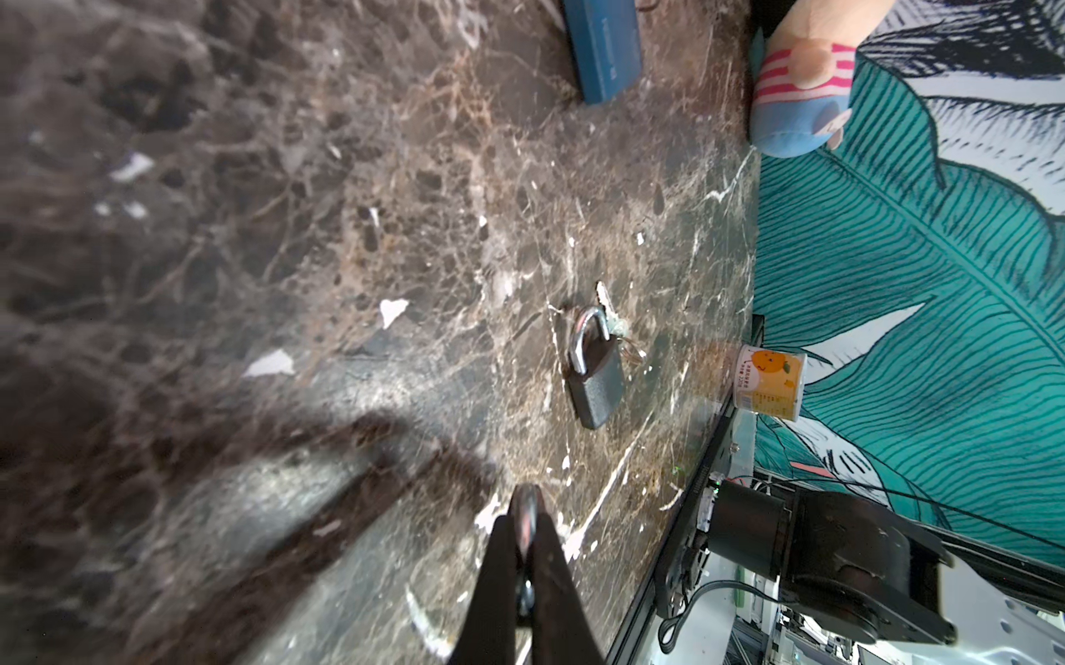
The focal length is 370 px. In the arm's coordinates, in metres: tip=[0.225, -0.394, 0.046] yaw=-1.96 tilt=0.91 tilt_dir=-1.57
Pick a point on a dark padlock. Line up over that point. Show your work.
Dark padlock: pixel (597, 379)
Going straight down, the gripper lands at: (438, 488)
Error right in the picture ≈ 0.073 m
Error up in the picture ≈ 0.016 m
Picture right, in the arm's axes = (cos(yaw), sin(yaw)) = (cos(-1.96), sin(-1.96)) = (-0.379, -0.925)
Picture up, in the arm's axes = (-sin(yaw), cos(yaw)) = (0.925, -0.379)
Move = error right × picture right + error up × picture up = 0.073 × (-0.379, -0.925) + 0.016 × (0.925, -0.379) = (-0.013, -0.074) m
Target = tip + move = (0.225, -0.394) + (-0.013, -0.074) = (0.212, -0.468) m
Distance to move = √((-0.013)² + (-0.074)²) = 0.075 m
Lined up before moving (within 0.02 m)? 0.075 ≥ 0.02, so no
